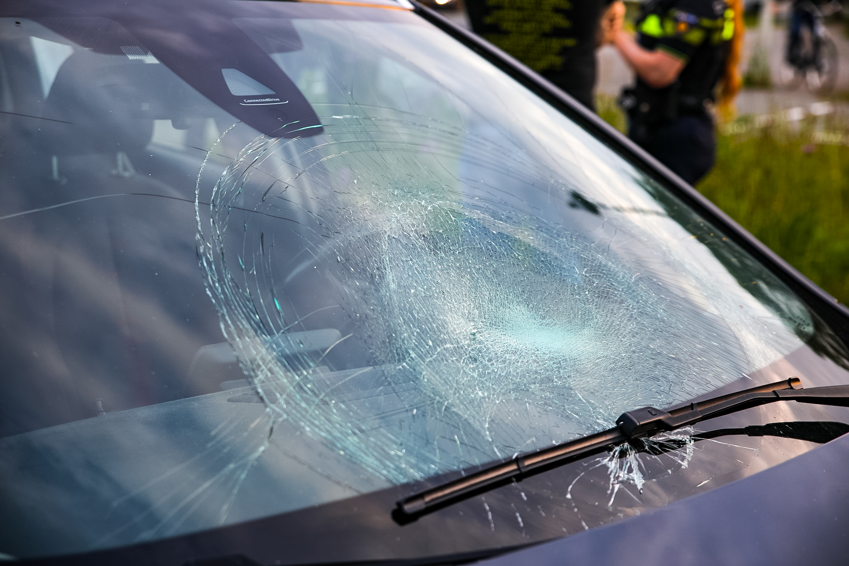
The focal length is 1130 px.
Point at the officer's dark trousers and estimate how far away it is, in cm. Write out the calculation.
Location: (684, 146)
Opposite edges: (629, 133), (716, 154)
Span in the image = √((716 − 629)² + (154 − 133)²) = 89 px
True span ≈ 37.0 cm
Depth = focal length × true span / span in the image = 1130 × 37.0 / 89 = 469.8 cm
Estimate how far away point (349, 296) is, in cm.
274.8
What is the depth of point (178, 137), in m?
2.85
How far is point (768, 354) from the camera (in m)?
2.90
